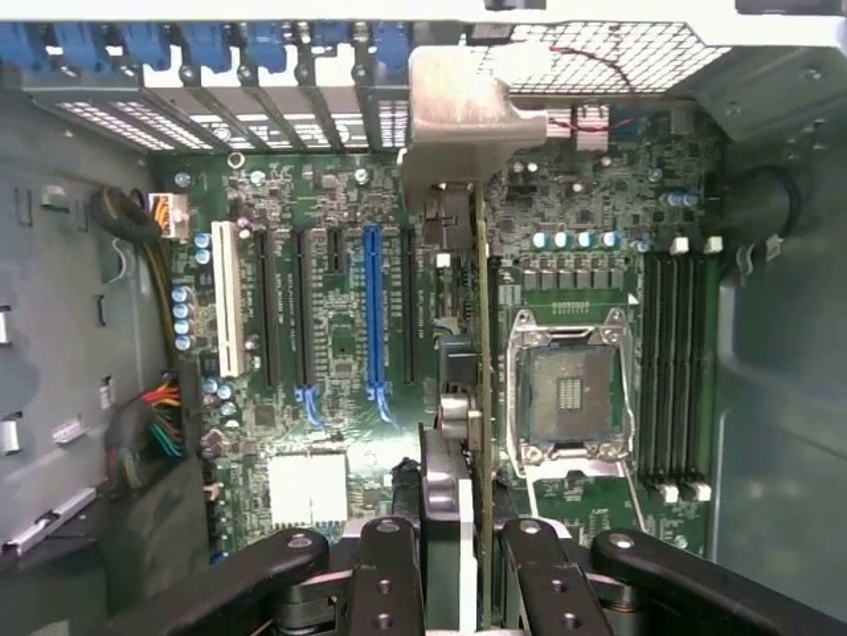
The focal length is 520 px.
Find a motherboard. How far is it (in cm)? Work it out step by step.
Location: (319, 305)
Opposite edges: (176, 331), (713, 333)
Size in the image = sqrt((713 - 176)^2 + (333 - 331)^2) = 537 px
Real size: about 31.5 cm
Depth = focal length * real size / size in the image = 520 * 31.5 / 537 = 30.5 cm
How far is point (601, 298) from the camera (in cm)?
30.9
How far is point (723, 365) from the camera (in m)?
0.31
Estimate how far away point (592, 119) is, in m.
0.27
